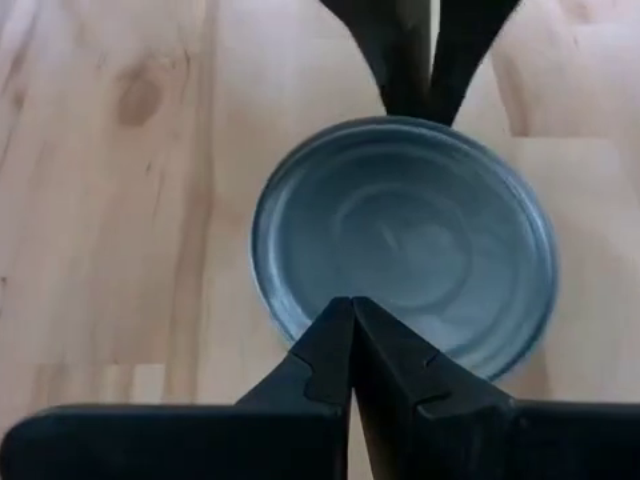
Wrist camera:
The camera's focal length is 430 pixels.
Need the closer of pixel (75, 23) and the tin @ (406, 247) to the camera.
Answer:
the tin @ (406, 247)
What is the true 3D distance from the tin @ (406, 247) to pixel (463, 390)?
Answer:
2.9 inches
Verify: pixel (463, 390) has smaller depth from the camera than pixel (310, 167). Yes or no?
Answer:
yes
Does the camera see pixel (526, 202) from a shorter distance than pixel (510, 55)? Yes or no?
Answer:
yes
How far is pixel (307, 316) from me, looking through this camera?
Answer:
4.8 inches
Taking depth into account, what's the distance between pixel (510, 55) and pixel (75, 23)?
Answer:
7.9 inches
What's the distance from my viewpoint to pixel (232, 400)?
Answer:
5.2 inches
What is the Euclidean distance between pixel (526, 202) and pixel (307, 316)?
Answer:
2.9 inches
